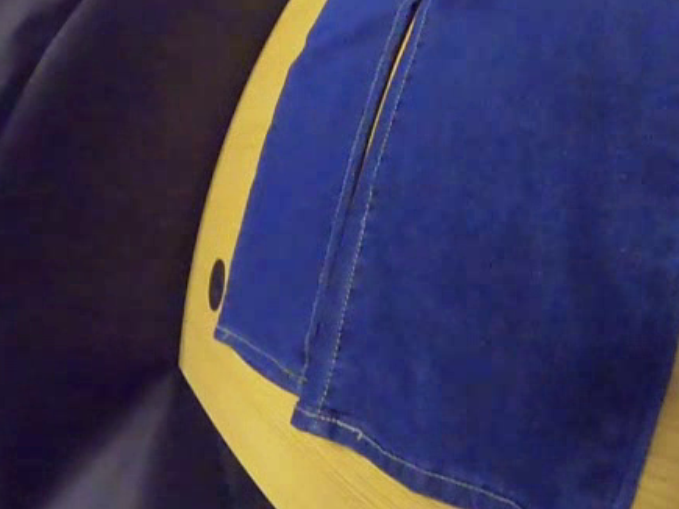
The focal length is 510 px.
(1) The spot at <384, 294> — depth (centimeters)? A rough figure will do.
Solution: Roughly 25 centimeters from the viewpoint.
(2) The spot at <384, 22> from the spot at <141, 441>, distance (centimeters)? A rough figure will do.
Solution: Approximately 57 centimeters.
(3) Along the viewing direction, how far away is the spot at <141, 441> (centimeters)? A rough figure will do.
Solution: Roughly 56 centimeters.
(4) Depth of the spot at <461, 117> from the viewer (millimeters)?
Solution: Maybe 225 millimeters.
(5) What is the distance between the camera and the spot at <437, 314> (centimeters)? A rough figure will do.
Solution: I'd say 21 centimeters.
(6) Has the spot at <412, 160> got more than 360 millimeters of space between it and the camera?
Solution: no
